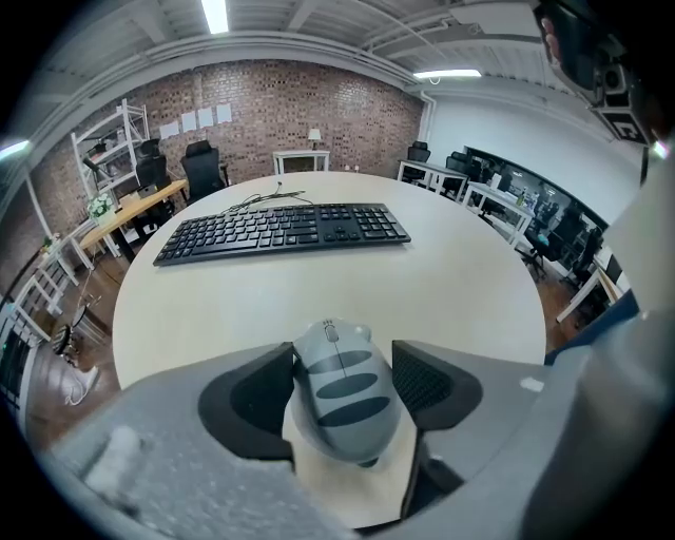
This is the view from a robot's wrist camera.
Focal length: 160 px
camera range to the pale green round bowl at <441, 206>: Not visible.
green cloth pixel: Not visible.
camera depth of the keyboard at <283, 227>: 239 mm.
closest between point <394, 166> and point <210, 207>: Point <210, 207>.
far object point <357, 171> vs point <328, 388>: Point <357, 171>.
